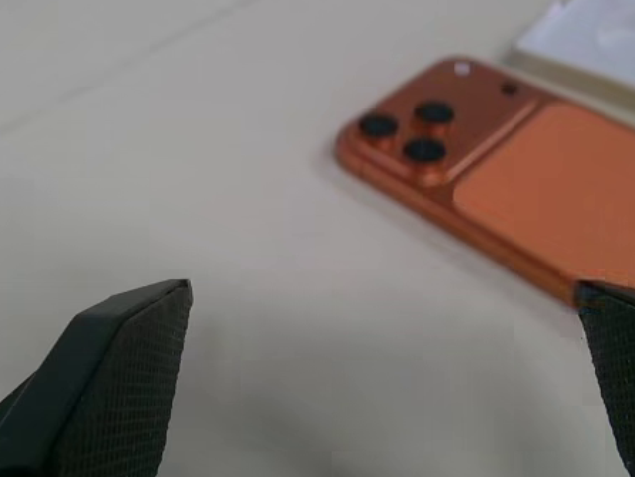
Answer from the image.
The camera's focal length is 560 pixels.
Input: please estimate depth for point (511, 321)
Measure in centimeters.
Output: 13.7
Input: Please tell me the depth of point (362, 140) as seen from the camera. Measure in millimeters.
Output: 175
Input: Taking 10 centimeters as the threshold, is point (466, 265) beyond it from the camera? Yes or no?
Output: Yes.
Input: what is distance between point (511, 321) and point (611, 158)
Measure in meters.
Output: 0.068
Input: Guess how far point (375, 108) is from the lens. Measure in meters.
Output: 0.183
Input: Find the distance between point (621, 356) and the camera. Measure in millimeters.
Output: 85
